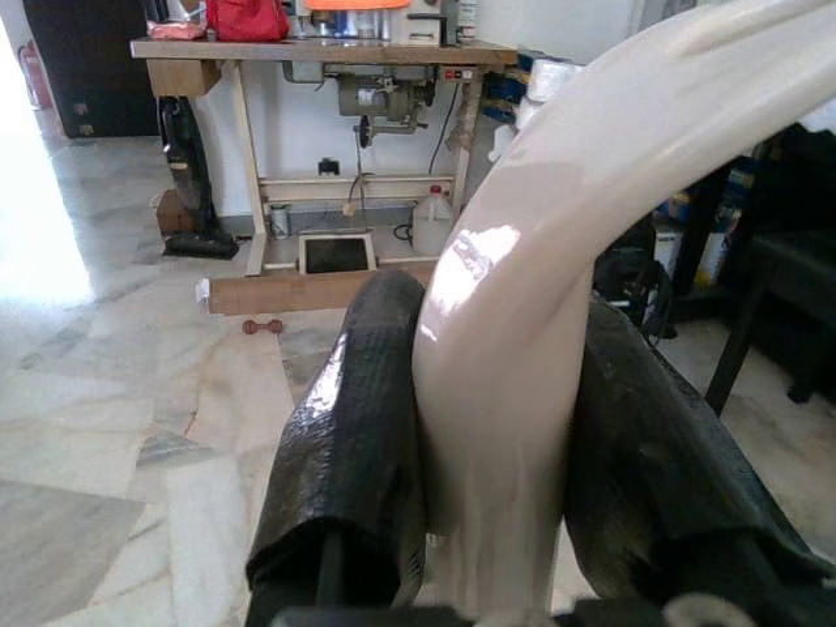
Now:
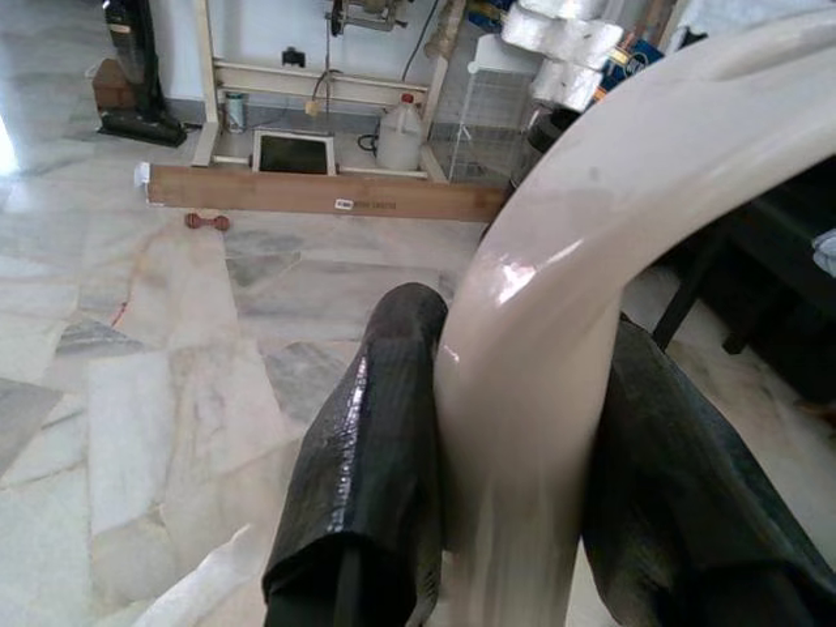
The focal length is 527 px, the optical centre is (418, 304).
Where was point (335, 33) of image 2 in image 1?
[364, 145]
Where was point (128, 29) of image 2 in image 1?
[185, 165]
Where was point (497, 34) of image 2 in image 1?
[511, 124]
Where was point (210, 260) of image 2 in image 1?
[268, 362]
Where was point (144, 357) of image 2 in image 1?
[215, 462]
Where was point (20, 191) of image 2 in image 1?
[99, 317]
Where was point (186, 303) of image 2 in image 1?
[249, 406]
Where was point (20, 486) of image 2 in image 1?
[111, 600]
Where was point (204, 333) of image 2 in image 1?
[268, 434]
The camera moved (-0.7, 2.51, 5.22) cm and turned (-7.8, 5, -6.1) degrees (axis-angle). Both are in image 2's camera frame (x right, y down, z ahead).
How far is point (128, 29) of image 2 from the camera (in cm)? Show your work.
Match in image 1: (185, 165)
Lens distortion: small
With the camera's turn undone = (185, 165) rotated by (7.8, -5, 6.1) degrees = (136, 47)
Disparity in y = 47 - 29 = 18 px
Pixels from centre = 47 - 304 = -257 px
Depth = (focal length * move down - pixels from centre * move ahead) / disparity = (527 * 2.51 - (-257) * 5.22) / 18 = (1322.77 - (-1341.54)) / 18 = 2664.31 / 18 = 148.0 cm
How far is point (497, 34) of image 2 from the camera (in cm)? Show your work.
Match in image 1: (511, 124)
Lens distortion: small
With the camera's turn undone = (511, 124) rotated by (7.8, -5, 6.1) degrees = (491, 52)
Disparity in y = 52 - 34 = 18 px
Pixels from centre = 52 - 304 = -252 px
Depth = (focal length * move down - pixels from centre * move ahead) / disparity = (527 * 2.51 - (-252) * 5.22) / 18 = (1322.77 - (-1315.44)) / 18 = 2638.21 / 18 = 146.6 cm
